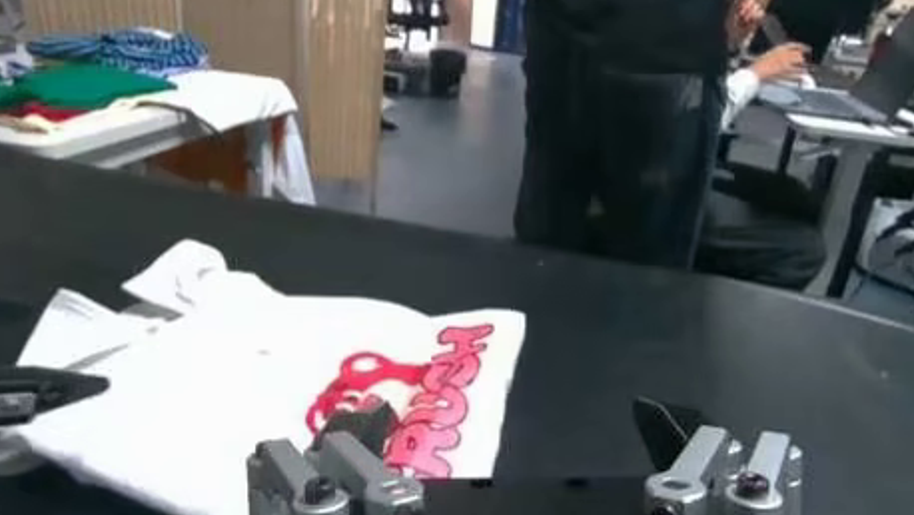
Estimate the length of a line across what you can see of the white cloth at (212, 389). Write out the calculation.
Actual size ≈ 26.8 cm
Endpoints: (25, 349), (495, 451)
Size in pixels = √((495 − 25)² + (451 − 349)²) = 481 px
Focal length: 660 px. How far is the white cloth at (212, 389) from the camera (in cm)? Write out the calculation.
Distance from the camera = focal length × actual size / size in pixels = 660 × 26.8 / 481 = 36.8 cm
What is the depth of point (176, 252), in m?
0.464
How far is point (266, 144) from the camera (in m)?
1.324
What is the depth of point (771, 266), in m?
1.412
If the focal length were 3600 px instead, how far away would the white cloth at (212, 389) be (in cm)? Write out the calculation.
Distance from the camera = focal length × actual size / size in pixels = 3600 × 26.8 / 481 = 200.6 cm
